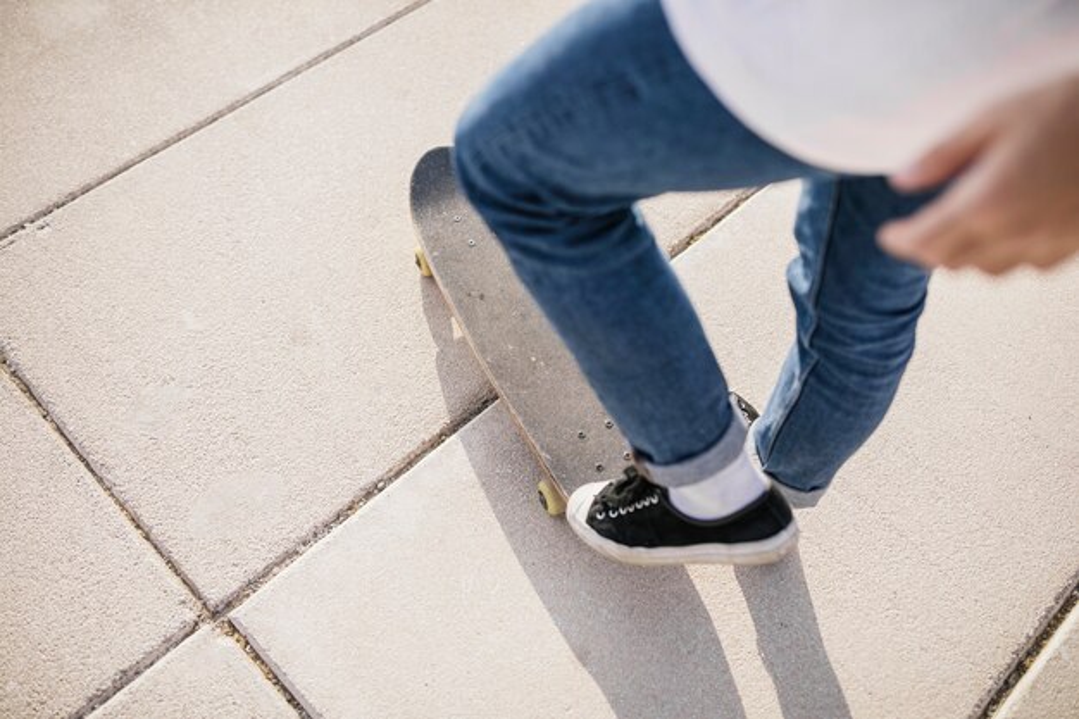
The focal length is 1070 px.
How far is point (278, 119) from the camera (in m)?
1.891
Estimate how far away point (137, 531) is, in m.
1.423
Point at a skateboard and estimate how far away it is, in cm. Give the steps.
Pixel: (511, 340)
Opposite edges: (417, 164), (590, 481)
Size in the image = √((590 - 417)² + (481 - 164)²) = 361 px
Physical size ≈ 52.4 cm
Distance from the camera = focal length · physical size / size in the image = 1070 · 52.4 / 361 = 155.3 cm
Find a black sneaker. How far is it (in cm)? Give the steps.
Pixel: (676, 533)
Opposite edges: (566, 514), (797, 538)
Size in the image = √((797 - 566)² + (538 - 514)²) = 232 px
Physical size ≈ 26.6 cm
Distance from the camera = focal length · physical size / size in the image = 1070 · 26.6 / 232 = 122.7 cm
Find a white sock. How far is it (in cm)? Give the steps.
Pixel: (721, 490)
Opposite edges: (674, 507), (764, 476)
Size in the image = √((764 - 674)² + (507 - 476)²) = 95 px
Physical size ≈ 10.1 cm
Distance from the camera = focal length · physical size / size in the image = 1070 · 10.1 / 95 = 113.8 cm
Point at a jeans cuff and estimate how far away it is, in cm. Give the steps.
Pixel: (702, 459)
Opposite edges: (654, 481), (747, 433)
Size in the image = √((747 - 654)² + (481 - 433)²) = 105 px
Physical size ≈ 10.5 cm
Distance from the camera = focal length · physical size / size in the image = 1070 · 10.5 / 105 = 107.0 cm
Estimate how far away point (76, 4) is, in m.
2.094
